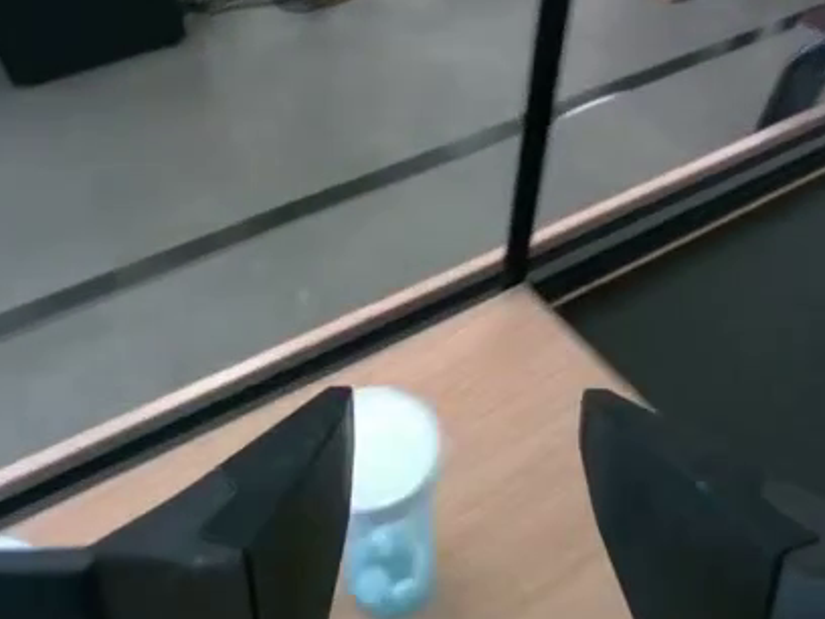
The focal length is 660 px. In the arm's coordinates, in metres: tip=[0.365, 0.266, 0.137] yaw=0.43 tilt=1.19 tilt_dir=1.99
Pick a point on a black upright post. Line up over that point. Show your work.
Black upright post: at (546, 94)
Where the gripper would land: (445, 610)
Offset right in the image: about 0.027 m
Offset up in the image: about 0.105 m
Image right, in the arm's axes = (cos(yaw), sin(yaw)) = (cos(0.43), sin(0.43)) = (0.909, 0.417)
Image up, in the arm's axes = (-sin(yaw), cos(yaw)) = (-0.417, 0.909)
Move = offset right * image right + offset up * image up = 0.027 * (0.909, 0.417) + 0.105 * (-0.417, 0.909) = (-0.019, 0.107) m
Target = tip + move = (0.365, 0.266) + (-0.019, 0.107) = (0.346, 0.373) m
Distance to move = sqrt((-0.019)^2 + 0.107^2) = 0.109 m
Lined up to begin with (within 0.02 m)? 0.109 >= 0.02, so no
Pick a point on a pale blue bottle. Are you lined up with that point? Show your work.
Pale blue bottle: at (389, 498)
Where the gripper would land: (445, 610)
Offset right in the image: about -0.013 m
Offset up in the image: about -0.005 m (measured in the arm's xy plane; from this camera angle, the point appears above the landing spot)
Image right, in the arm's axes = (cos(yaw), sin(yaw)) = (cos(0.43), sin(0.43)) = (0.909, 0.417)
Image up, in the arm's axes = (-sin(yaw), cos(yaw)) = (-0.417, 0.909)
Move = offset right * image right + offset up * image up = -0.013 * (0.909, 0.417) + (-0.005) * (-0.417, 0.909) = (-0.010, -0.010) m
Target = tip + move = (0.365, 0.266) + (-0.010, -0.010) = (0.355, 0.256) m
Distance to move = sqrt((-0.010)^2 + (-0.010)^2) = 0.014 m
Lined up (within 0.02 m)? 0.014 < 0.02, so yes
